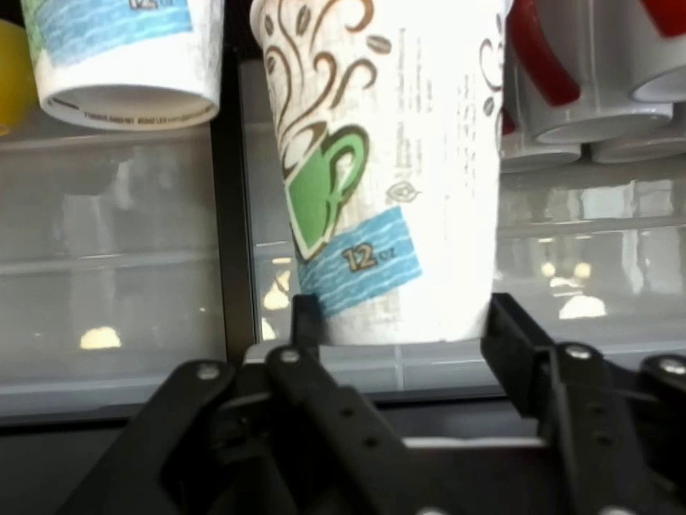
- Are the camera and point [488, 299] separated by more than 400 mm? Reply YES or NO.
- NO
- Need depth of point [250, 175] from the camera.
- 434 mm
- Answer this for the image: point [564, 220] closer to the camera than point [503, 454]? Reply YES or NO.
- NO
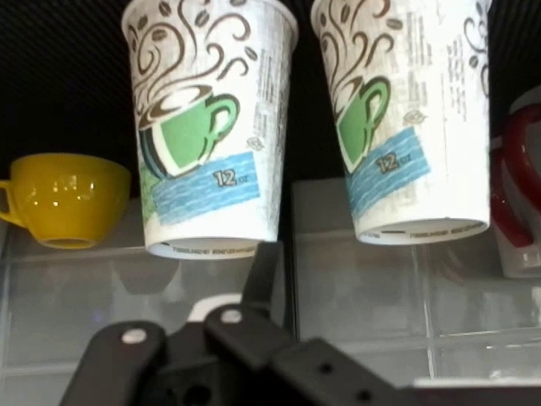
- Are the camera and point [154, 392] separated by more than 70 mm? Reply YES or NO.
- YES
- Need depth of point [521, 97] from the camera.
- 359 mm
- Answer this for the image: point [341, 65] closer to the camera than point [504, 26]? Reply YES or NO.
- YES
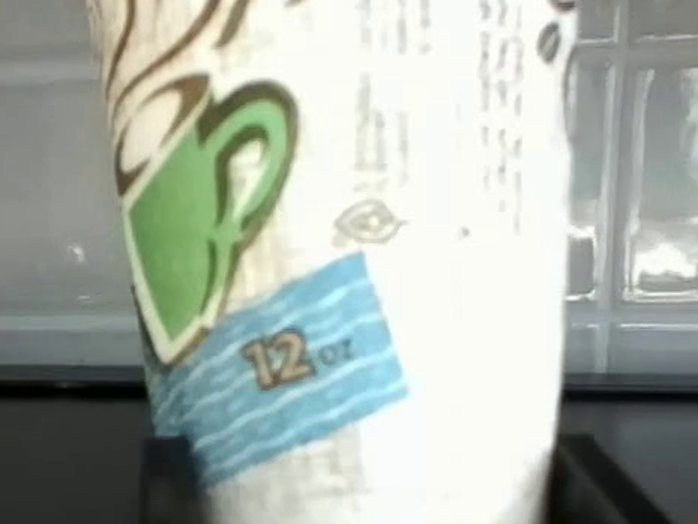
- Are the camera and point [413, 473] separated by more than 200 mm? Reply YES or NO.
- NO
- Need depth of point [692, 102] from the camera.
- 457 mm
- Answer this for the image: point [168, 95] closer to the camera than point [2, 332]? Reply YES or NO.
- YES
